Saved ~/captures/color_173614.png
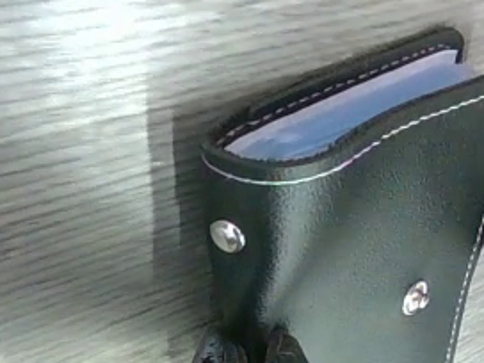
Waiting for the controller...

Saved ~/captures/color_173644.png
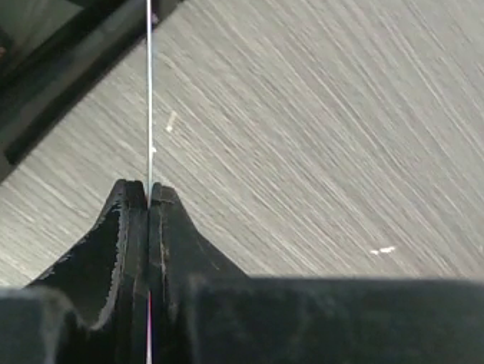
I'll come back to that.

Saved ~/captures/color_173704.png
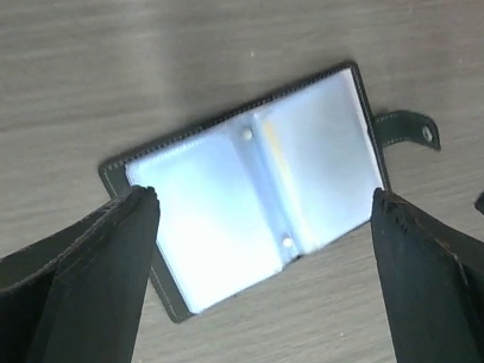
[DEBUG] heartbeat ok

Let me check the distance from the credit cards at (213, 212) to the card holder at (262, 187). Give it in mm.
31
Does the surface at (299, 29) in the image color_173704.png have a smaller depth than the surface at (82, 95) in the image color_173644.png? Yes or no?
no
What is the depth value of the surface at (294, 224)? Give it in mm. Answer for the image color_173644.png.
346
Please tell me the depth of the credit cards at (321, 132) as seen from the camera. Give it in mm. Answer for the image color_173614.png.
125
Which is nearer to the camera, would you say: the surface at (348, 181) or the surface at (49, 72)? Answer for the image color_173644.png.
surface at (49, 72)
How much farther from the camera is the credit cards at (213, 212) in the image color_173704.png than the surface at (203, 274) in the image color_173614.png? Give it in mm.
120
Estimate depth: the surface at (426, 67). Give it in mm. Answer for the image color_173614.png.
145
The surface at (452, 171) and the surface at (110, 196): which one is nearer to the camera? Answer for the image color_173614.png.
surface at (110, 196)
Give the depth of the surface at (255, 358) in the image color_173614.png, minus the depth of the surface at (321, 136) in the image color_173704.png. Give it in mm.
-135
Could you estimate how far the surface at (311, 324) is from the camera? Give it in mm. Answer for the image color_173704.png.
313
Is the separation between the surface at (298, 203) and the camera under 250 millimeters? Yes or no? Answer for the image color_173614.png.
yes
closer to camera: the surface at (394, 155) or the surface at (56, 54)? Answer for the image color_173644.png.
surface at (56, 54)
